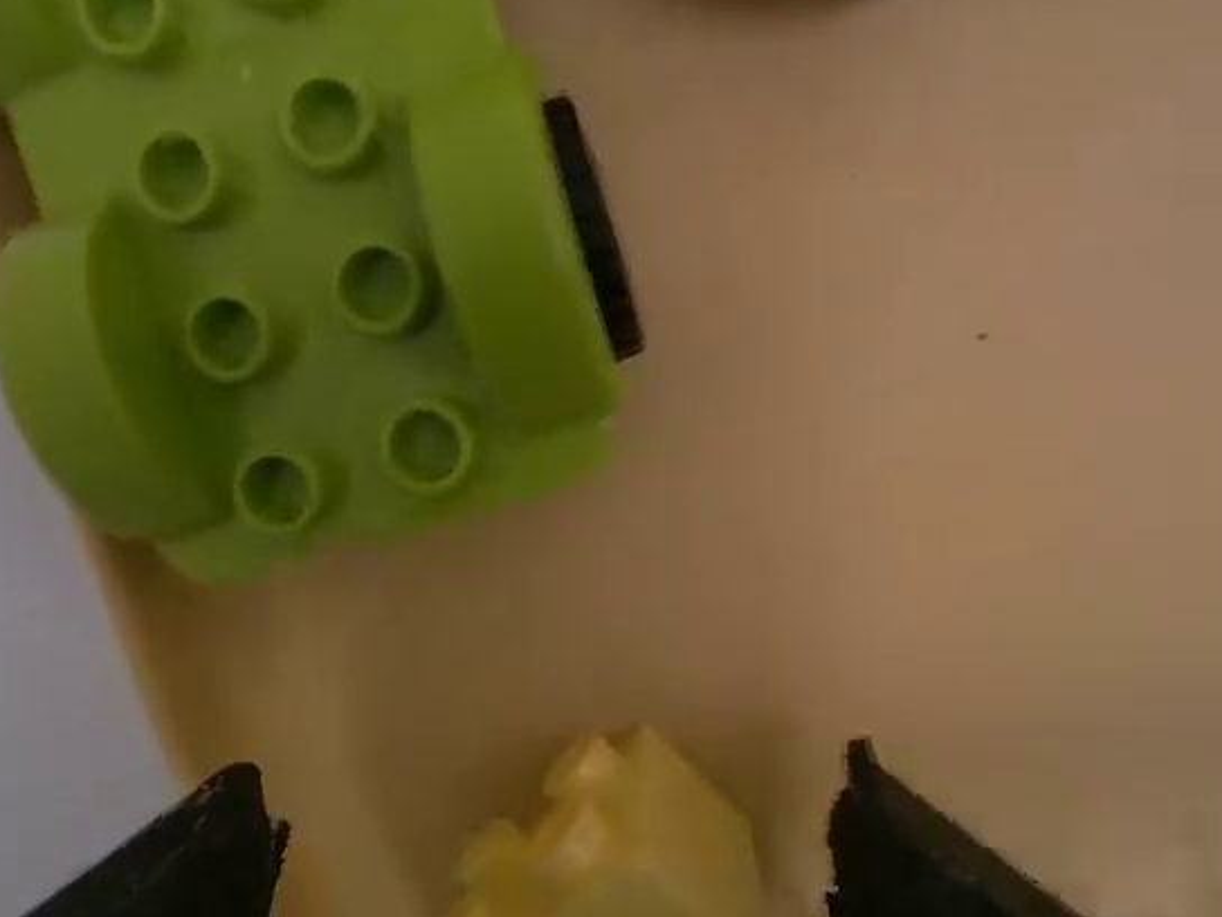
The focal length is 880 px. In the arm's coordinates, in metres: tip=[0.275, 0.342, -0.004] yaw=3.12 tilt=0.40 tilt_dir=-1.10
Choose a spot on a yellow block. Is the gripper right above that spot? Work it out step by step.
Yellow block: at (632, 904)
Going straight down, the gripper lands at: (558, 782)
Error right in the image ≈ 0.009 m
Error up in the image ≈ -0.007 m
Image right, in the arm's axes = (cos(yaw), sin(yaw)) = (cos(3.12), sin(3.12)) = (-1.000, 0.022)
Image up, in the arm's axes = (-sin(yaw), cos(yaw)) = (-0.022, -1.000)
Move = error right * image right + error up * image up = 0.009 * (-1.000, 0.022) + (-0.007) * (-0.022, -1.000) = (-0.009, 0.007) m
New position = tip + move = (0.275, 0.342) + (-0.009, 0.007) = (0.266, 0.349) m
Length of the move = sqrt((-0.009)^2 + 0.007^2) = 0.011 m
Lined up (within 0.02 m)? 0.011 < 0.02, so yes
